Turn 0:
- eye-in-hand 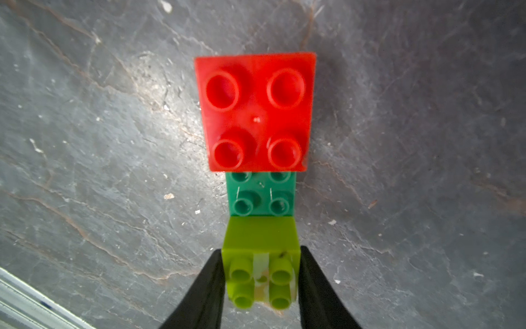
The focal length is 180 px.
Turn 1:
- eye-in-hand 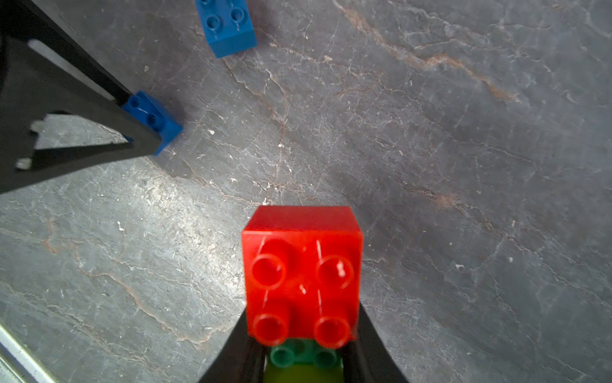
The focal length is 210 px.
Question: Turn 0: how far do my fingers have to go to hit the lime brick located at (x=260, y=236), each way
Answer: right by 0 millimeters, up by 23 millimeters and back by 3 millimeters

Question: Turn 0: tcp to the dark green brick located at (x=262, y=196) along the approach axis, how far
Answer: 7 millimeters

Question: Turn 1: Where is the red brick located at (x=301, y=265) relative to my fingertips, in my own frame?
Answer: left by 0 millimeters, up by 45 millimeters and back by 20 millimeters

